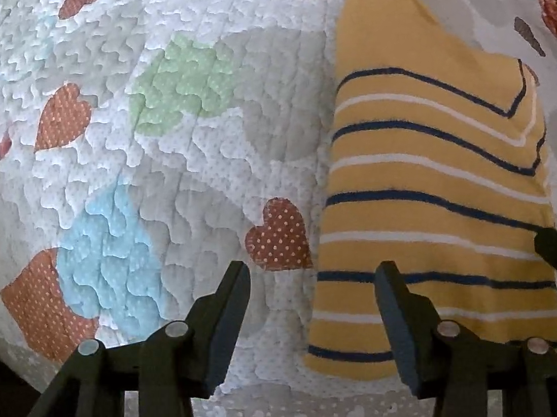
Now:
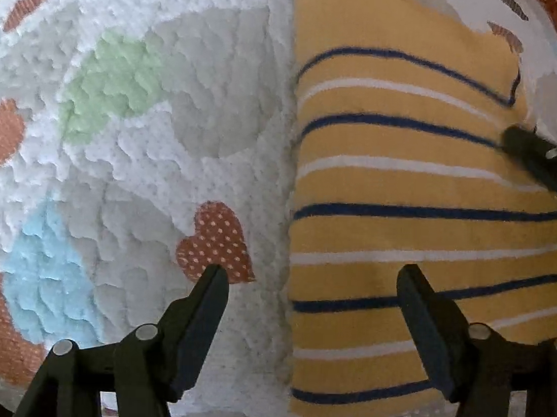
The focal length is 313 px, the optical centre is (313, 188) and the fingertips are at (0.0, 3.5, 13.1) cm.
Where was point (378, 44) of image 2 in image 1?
[410, 68]
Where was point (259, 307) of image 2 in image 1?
[313, 291]
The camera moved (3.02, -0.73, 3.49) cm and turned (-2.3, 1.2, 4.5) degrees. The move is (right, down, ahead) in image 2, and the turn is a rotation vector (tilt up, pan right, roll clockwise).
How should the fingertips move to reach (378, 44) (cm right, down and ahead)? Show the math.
Same point in image 1: (410, 68)
Lens distortion: too large to triangulate
Depth by eye ≈ 16.7 cm
Right of the camera ≈ 3.8 cm
Down from the camera ≈ -8.5 cm
From the fingertips = (right, down, depth) - fingertips = (3.8, -8.5, 16.7) - (0.0, 3.5, 13.1) = (3.8, -12.0, 3.6) cm
Between the fingers? no
